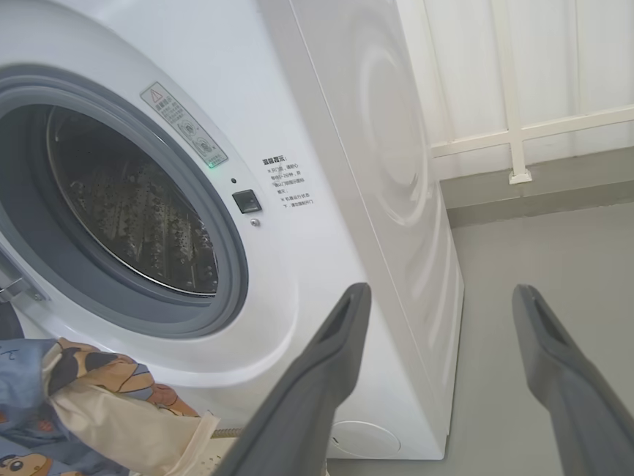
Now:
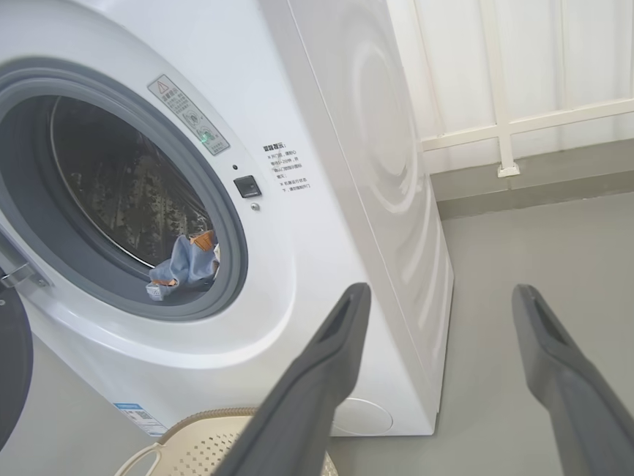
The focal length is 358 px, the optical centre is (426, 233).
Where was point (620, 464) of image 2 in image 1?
on the gripper
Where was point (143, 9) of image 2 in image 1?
[134, 12]
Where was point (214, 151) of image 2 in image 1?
[211, 164]
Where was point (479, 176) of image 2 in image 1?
[490, 184]
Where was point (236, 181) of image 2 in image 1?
[234, 195]
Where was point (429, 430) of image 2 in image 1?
[439, 454]
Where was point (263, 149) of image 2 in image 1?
[263, 162]
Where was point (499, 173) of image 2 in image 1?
[511, 180]
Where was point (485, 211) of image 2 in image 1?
[496, 218]
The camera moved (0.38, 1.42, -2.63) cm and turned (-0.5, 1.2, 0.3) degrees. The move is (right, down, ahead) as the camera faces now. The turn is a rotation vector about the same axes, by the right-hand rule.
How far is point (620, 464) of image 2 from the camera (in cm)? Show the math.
Same point in image 1: it moves with the camera, so can't triangulate
Depth by eye ≈ 5.4 cm
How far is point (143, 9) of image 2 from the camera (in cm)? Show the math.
Same point in image 1: (134, 12)
Lens distortion: too large to triangulate
Depth by eye ≈ 27.1 cm
